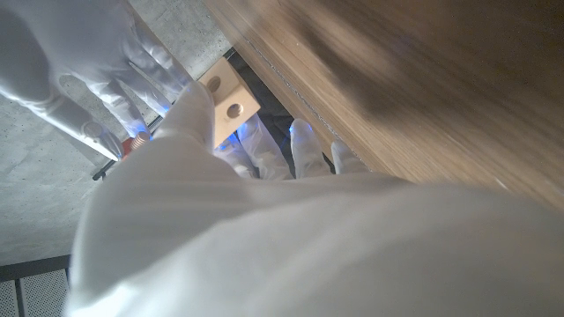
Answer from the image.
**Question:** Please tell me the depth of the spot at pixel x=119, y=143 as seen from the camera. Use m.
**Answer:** 0.186

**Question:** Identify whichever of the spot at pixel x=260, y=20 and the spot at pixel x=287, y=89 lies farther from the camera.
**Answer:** spot at pixel x=287, y=89

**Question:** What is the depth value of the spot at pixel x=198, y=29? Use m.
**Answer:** 0.751

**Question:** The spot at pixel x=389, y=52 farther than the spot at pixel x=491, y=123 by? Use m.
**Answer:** 0.024

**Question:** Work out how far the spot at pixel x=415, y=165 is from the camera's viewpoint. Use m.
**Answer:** 0.175

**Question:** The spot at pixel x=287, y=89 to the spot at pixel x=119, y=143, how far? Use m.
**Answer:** 0.321

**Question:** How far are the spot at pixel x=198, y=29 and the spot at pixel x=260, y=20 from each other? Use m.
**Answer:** 0.615

